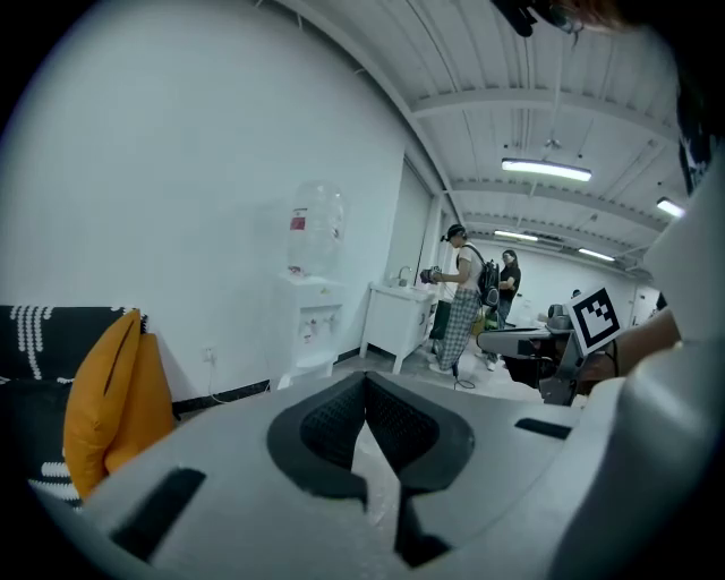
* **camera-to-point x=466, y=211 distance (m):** 3.86
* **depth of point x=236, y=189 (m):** 0.66
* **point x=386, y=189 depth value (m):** 1.59
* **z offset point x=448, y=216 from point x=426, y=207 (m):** 0.91
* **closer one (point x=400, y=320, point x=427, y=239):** point x=400, y=320
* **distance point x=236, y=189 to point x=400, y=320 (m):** 1.51
